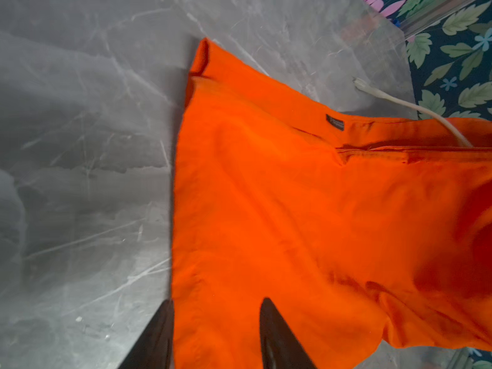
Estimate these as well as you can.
### distance left right from fingers to the orange shorts at <304, 228>?
A: right by 9.9cm B: left by 9.9cm
A

### Given the gripper's current pointing direction, how far ahead of the fingertips is the orange shorts at <304, 228>?
A: 23.4cm B: 7.3cm C: 13.0cm D: 42.0cm
C

